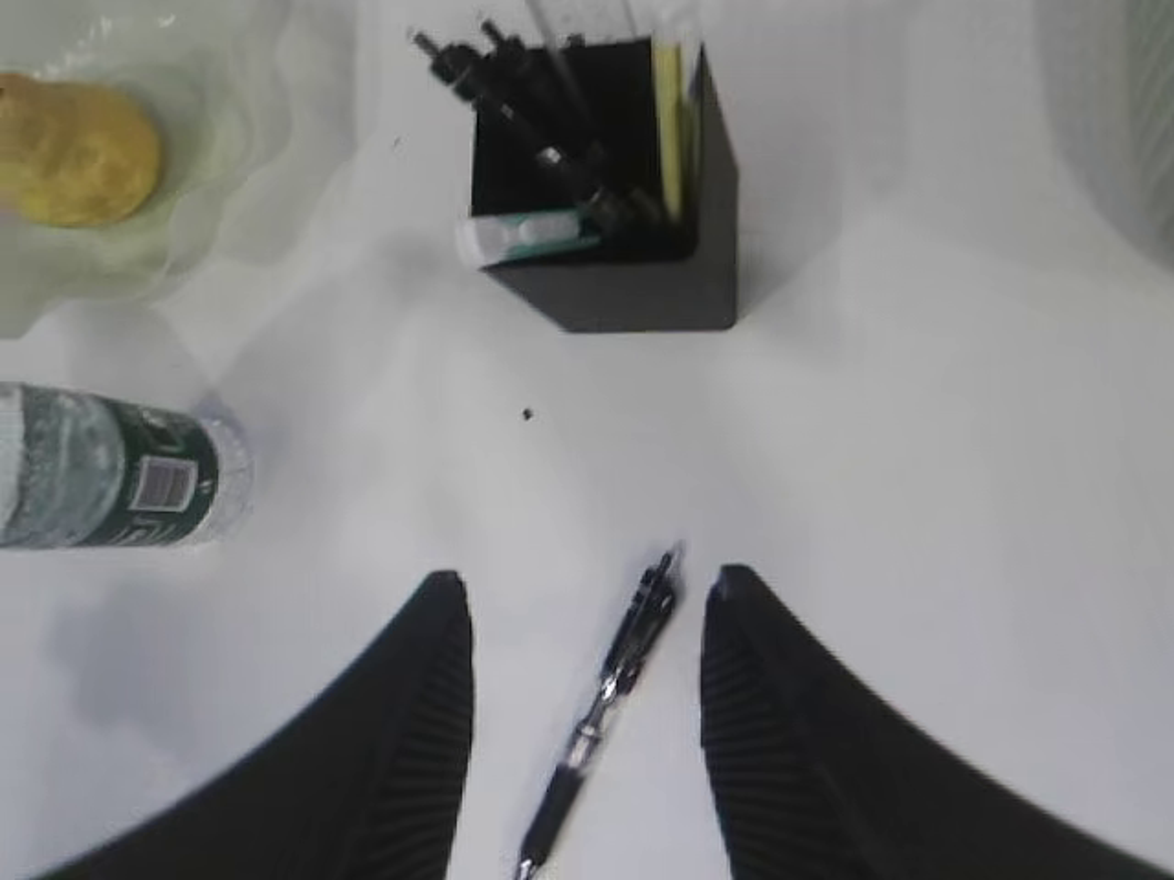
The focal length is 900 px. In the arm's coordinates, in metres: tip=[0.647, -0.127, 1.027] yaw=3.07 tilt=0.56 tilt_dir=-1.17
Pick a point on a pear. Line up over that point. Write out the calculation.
Pear: pixel (76, 149)
Spot straight below the gripper: (742, 509)
Gap right in the image ~ -0.282 m
Gap up in the image ~ 0.158 m
Image right, in the arm's axes = (cos(yaw), sin(yaw)) = (cos(3.07), sin(3.07)) = (-0.997, 0.072)
Image up, in the arm's axes = (-sin(yaw), cos(yaw)) = (-0.072, -0.997)
Move = gap right * image right + gap up * image up = -0.282 * (-0.997, 0.072) + 0.158 * (-0.072, -0.997) = (0.270, -0.178) m
New position = tip + move = (0.647, -0.127) + (0.270, -0.178) = (0.917, -0.305) m
Length of the move = sqrt(0.270**2 + (-0.178)**2) = 0.323 m
Lined up before moving (within 0.02 m)? 0.323 >= 0.02, so no
